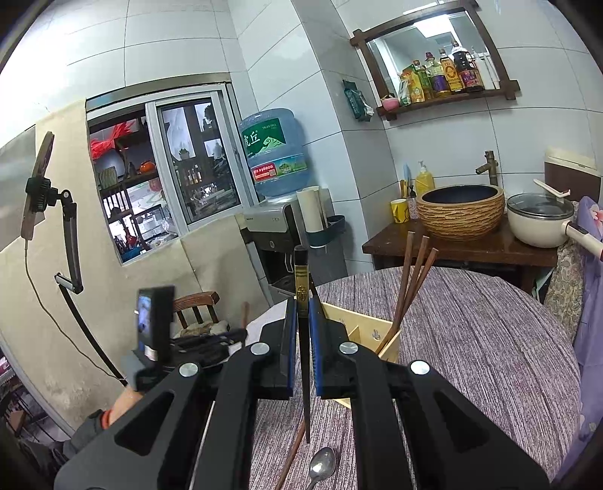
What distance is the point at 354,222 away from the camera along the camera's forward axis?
1020mm

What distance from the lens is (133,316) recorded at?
79.5 cm

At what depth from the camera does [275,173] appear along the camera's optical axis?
0.930 meters

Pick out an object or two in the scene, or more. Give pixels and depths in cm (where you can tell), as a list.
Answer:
- holder [362, 332]: 29.9 cm
- white pot [538, 223]
- spoon [322, 464]
- round table [471, 339]: 32.2 cm
- black chopstick [302, 287]: 11.0 cm
- brown chopstick [292, 456]

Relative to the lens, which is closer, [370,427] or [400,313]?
[370,427]

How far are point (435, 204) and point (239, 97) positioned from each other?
3.676 ft

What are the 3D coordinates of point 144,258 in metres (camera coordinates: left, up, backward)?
(0.681, -0.062, -0.838)

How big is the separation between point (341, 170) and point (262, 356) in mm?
966

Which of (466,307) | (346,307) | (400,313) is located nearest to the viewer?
(400,313)

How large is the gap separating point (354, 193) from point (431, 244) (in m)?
0.389

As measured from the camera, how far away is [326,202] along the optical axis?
1.050m

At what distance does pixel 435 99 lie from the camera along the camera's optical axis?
29.51 inches

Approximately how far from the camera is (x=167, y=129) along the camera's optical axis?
89.7 cm

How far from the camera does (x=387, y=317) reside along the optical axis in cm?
48.3

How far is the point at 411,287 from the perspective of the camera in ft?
0.733

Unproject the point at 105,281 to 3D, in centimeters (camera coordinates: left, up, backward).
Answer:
(83.8, -16.2, -72.0)

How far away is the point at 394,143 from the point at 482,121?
51.4 cm

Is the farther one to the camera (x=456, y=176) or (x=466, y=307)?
(x=456, y=176)
